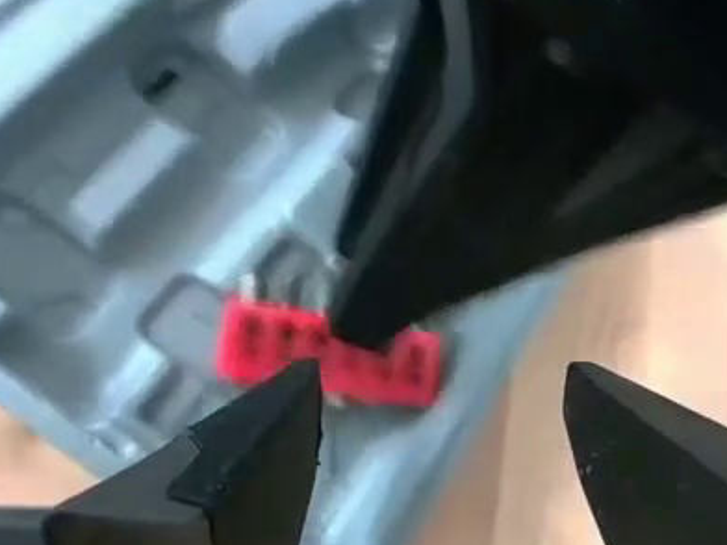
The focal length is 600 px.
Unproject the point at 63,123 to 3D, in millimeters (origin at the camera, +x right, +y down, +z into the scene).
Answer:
(-66, -33, 134)

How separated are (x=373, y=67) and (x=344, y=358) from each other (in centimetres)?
8.2

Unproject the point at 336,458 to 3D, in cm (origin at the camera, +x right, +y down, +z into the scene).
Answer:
(-0.6, 4.2, 13.5)

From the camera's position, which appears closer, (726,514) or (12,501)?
(726,514)

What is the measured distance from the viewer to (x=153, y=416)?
0.124m

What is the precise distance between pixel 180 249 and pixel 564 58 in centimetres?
9.3

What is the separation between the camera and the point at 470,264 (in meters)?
0.097

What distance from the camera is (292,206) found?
5.52 inches

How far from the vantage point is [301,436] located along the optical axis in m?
0.093

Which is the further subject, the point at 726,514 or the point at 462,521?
the point at 462,521

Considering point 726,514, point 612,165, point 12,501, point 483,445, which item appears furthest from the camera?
point 483,445

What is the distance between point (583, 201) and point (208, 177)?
89 mm

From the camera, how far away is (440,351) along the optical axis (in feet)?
0.462

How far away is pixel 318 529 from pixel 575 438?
2.41 inches

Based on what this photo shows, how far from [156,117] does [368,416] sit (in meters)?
0.085

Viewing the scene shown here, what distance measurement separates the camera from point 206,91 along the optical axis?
0.484 feet

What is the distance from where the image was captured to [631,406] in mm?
82

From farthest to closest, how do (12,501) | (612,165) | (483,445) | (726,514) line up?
(483,445)
(12,501)
(612,165)
(726,514)

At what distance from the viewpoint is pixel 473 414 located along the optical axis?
0.474ft

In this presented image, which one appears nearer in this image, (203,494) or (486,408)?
(203,494)

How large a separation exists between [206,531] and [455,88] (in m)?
0.063

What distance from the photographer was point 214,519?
0.200 feet

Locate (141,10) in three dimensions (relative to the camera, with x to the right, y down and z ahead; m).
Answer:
(-0.052, -0.061, 0.142)
